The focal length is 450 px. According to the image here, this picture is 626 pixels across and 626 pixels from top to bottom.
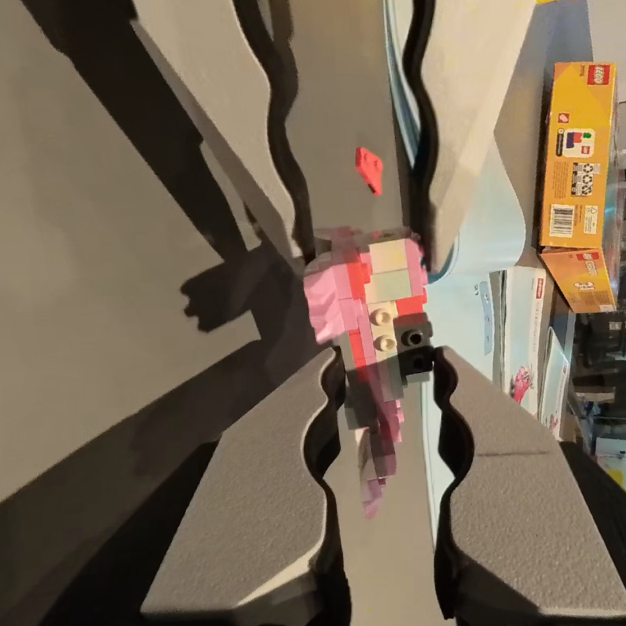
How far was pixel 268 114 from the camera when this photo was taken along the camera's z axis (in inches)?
4.21

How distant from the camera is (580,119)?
1.477ft

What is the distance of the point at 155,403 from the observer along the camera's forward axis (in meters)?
0.13

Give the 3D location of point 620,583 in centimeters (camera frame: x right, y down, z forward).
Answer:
(4.5, 3.9, 5.4)

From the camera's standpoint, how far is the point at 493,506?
7.0 centimetres

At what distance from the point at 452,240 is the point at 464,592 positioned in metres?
0.09

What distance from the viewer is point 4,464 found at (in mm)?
103

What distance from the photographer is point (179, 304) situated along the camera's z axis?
0.451 feet

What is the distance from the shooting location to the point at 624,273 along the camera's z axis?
3689 mm

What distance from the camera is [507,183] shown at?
311 millimetres

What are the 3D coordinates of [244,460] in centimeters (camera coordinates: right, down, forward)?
(-1.3, 3.0, 9.0)

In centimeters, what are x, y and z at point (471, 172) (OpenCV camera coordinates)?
(3.8, -3.2, 10.9)

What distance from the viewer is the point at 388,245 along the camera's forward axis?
121mm

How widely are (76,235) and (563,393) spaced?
62.8 cm
